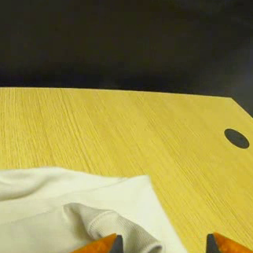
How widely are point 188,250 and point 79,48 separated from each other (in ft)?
1.076

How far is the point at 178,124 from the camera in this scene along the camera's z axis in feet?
1.335

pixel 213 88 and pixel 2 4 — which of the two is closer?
pixel 2 4

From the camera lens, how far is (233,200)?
301mm

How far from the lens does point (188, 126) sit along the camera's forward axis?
414mm

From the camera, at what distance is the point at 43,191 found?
0.217 metres

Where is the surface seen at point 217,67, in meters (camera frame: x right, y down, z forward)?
(0.193, -0.147, 0.507)

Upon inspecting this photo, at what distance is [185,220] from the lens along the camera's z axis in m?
0.253

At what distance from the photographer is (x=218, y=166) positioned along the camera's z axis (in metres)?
0.347

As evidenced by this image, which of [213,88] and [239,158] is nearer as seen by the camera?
[239,158]

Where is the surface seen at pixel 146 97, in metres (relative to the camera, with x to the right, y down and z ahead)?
(0.035, -0.059, 0.442)

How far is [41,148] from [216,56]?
1.307 ft

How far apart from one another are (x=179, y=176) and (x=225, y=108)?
289 mm

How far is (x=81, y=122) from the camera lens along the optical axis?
0.330 m

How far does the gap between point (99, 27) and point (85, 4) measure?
0.048m

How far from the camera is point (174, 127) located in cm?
39.6

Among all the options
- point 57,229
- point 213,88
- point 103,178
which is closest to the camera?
point 57,229

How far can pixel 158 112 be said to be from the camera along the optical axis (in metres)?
0.417

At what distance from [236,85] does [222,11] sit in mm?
252

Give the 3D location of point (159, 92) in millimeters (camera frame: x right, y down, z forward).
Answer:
(66, -79, 500)

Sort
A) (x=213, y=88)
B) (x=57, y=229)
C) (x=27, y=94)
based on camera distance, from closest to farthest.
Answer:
(x=57, y=229)
(x=27, y=94)
(x=213, y=88)

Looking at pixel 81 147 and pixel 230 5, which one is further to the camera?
pixel 230 5

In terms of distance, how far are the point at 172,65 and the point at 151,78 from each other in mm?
48
